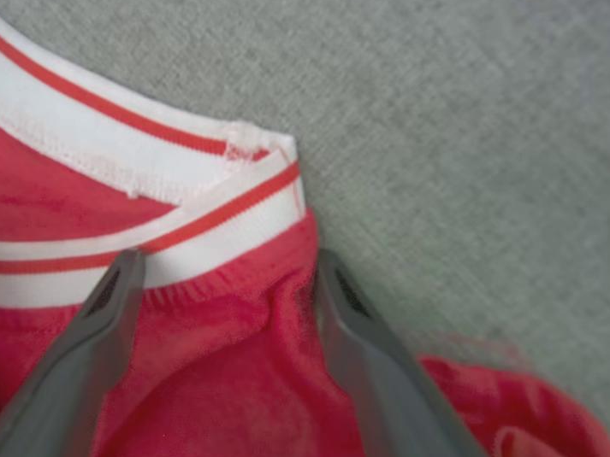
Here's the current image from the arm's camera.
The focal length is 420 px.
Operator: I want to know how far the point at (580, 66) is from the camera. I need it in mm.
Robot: 92 mm or so.
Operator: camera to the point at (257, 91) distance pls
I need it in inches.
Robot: About 3.7 in.
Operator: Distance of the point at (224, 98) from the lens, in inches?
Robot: Close to 3.7 in.
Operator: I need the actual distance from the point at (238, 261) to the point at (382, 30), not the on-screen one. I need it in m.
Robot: Somewhere around 0.058 m.
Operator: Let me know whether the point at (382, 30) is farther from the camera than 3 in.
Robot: Yes.
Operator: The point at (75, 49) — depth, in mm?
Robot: The point at (75, 49) sits about 95 mm away.
